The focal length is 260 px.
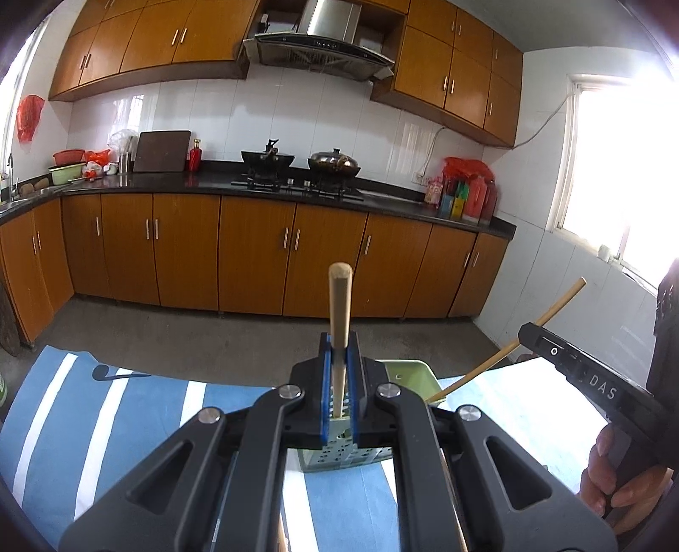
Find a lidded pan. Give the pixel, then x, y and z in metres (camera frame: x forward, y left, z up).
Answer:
(335, 161), at (1.398, 0.022, 0.664)

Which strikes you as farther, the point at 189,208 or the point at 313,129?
the point at 313,129

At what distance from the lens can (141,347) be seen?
3.496ft

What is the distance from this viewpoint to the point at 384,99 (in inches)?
59.15

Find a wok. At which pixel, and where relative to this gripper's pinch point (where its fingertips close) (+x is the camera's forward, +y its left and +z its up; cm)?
(267, 159), offset (112.7, 38.3, 66.3)

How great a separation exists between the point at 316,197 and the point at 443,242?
33.26 inches

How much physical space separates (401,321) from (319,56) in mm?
1883

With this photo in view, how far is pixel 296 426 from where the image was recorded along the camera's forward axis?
0.210ft

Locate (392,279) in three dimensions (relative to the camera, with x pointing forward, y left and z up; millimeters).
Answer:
(1605, -336, -15)

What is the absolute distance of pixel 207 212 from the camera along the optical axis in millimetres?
1171

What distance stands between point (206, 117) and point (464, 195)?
2.016 metres

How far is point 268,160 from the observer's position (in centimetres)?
127.3

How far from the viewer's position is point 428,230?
1.500 meters

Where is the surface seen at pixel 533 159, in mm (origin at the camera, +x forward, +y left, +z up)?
(1411, -1467, 885)

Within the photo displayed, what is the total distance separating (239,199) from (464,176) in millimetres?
1630

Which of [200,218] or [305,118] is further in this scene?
[305,118]

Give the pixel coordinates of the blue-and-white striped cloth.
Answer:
(106, 429)

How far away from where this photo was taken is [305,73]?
4.624ft

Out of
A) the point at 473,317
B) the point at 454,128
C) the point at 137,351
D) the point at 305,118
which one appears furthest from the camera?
the point at 473,317

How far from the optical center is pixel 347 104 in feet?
5.179
